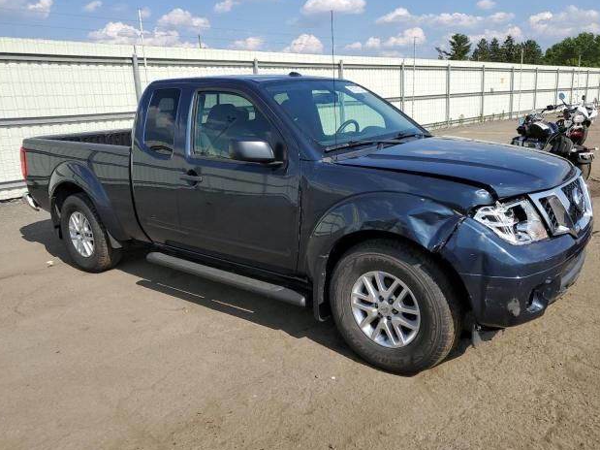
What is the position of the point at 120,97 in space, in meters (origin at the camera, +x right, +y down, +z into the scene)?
(-3.67, -2.61, 10.79)

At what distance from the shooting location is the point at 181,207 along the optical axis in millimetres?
4301

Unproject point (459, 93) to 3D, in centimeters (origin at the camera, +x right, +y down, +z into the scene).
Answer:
(652, -536, 2155)

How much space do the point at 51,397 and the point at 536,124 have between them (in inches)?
311

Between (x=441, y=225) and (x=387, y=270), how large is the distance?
17.7 inches

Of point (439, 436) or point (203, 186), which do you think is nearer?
point (439, 436)

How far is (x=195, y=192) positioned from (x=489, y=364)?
8.06ft

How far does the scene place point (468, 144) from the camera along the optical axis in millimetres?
3961

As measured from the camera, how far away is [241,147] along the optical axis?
3484 millimetres

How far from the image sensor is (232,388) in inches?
129

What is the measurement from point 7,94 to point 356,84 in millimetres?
7064

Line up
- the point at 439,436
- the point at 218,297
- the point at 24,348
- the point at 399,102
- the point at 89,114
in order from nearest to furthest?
1. the point at 439,436
2. the point at 24,348
3. the point at 218,297
4. the point at 89,114
5. the point at 399,102

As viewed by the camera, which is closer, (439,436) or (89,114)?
(439,436)

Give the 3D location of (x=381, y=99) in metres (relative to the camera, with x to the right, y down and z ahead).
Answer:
(0.73, -1.13, 4.76)

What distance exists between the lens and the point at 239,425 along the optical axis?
291 cm

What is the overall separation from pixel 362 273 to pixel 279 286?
72 cm

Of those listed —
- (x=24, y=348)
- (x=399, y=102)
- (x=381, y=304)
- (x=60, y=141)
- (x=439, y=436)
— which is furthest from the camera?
(x=399, y=102)

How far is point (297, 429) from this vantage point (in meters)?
2.85

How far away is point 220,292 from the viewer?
482cm

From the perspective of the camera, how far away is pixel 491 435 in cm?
270

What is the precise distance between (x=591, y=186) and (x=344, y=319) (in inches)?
277

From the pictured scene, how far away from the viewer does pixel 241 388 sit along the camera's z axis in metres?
3.26

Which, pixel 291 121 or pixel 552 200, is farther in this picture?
pixel 291 121
